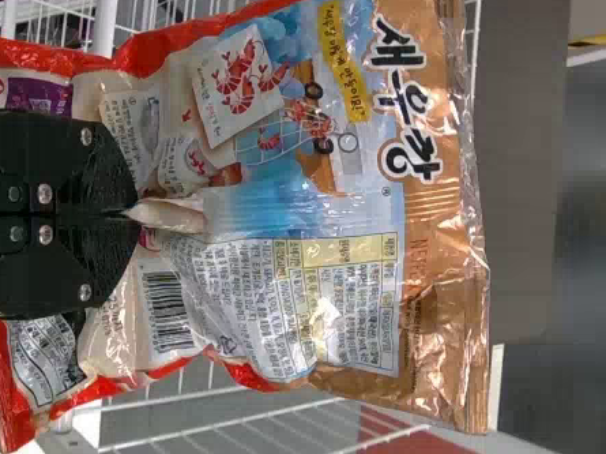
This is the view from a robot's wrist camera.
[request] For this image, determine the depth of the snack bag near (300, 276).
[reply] The z-distance from the camera to the snack bag near (300, 276) is 18 centimetres.
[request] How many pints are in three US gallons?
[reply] 24 pints
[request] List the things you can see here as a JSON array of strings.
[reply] ["snack bag", "black gripper", "white wire rack"]
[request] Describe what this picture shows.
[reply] A black gripper is at a shiny snack package with Korean text and shrimp pictures, with white wire racks around it.
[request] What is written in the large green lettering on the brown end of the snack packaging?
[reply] The large lettering on the brown end is black with a white outline, not green, and it reads 새우깡.
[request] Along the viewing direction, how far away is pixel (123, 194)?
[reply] The estimated depth of pixel (123, 194) from the camera is 17 centimetres.
